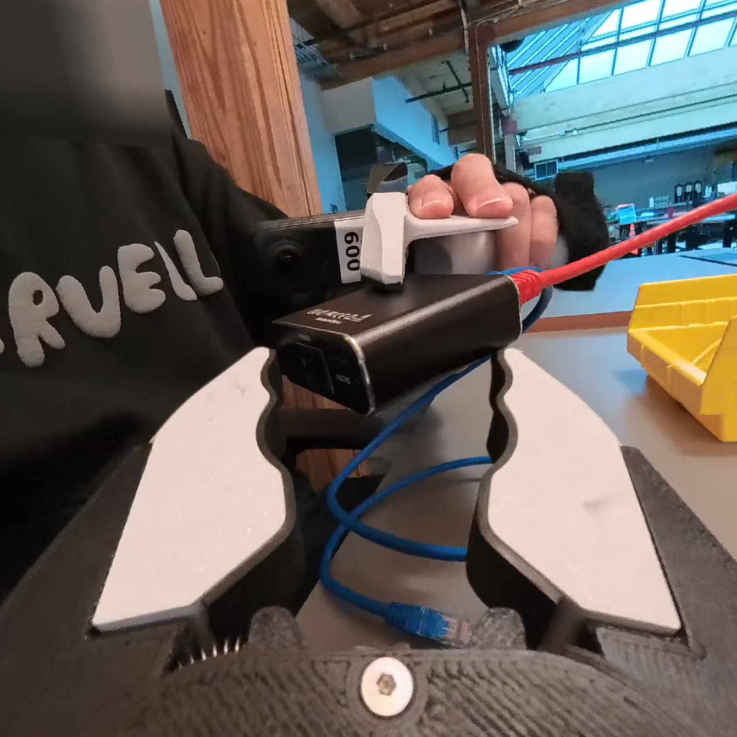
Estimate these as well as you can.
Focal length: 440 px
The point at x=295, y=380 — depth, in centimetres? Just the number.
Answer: 13.7
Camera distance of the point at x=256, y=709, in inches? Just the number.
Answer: 1.9
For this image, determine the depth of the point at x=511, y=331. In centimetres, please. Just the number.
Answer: 13.1
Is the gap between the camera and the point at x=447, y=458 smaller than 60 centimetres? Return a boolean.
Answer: true
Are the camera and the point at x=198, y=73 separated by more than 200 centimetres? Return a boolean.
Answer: false
